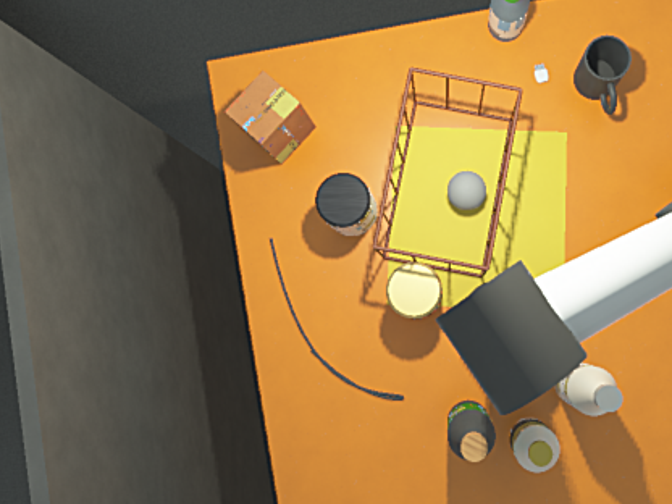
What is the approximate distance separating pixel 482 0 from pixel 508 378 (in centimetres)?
149.9

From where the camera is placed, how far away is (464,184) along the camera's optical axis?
105.1 cm

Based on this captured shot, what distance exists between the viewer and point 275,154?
3.583 feet

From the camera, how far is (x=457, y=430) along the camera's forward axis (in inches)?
36.07

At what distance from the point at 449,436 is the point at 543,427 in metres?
0.135

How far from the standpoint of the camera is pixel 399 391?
1093 mm

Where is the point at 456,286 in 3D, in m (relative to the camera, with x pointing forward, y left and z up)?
(1.095, -0.174, -0.051)

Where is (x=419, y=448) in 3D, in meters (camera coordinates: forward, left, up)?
(1.082, -0.118, -0.277)

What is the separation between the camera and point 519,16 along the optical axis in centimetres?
103.0

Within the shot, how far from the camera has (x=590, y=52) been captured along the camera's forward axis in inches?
41.60

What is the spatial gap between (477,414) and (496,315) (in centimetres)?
43.0

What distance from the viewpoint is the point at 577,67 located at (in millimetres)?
1066

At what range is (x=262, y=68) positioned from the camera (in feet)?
3.828

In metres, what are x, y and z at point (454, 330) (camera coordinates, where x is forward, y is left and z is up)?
(0.558, -0.087, -0.058)

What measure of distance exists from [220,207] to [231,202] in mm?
685

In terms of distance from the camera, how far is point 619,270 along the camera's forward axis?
0.605m
